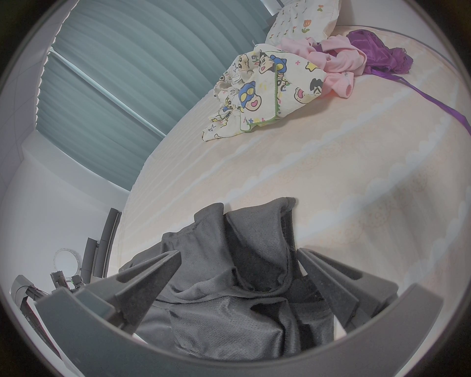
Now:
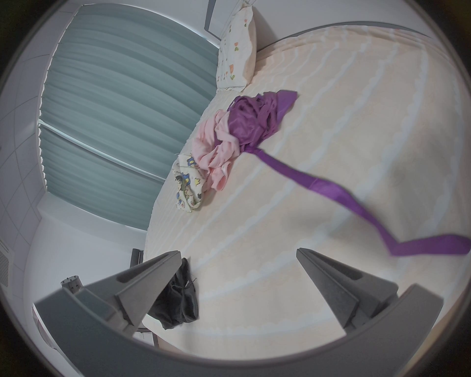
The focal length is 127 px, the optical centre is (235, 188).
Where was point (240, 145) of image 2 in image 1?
[367, 65]
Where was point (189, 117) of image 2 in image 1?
[215, 72]
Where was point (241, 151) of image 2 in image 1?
[365, 71]
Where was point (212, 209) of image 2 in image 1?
[334, 119]
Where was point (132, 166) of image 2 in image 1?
[134, 112]
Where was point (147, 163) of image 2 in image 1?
[151, 112]
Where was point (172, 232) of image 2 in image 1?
[182, 178]
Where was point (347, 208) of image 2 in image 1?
out of view
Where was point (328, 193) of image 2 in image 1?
out of view
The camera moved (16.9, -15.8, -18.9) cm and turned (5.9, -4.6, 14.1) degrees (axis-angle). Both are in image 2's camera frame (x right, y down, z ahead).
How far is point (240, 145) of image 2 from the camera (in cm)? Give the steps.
In image 1: (367, 65)
Lens distortion: too large to triangulate
Depth ≈ 29.1 cm
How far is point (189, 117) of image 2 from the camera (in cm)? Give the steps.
In image 1: (215, 72)
Lens distortion: too large to triangulate
Depth ≈ 132.9 cm
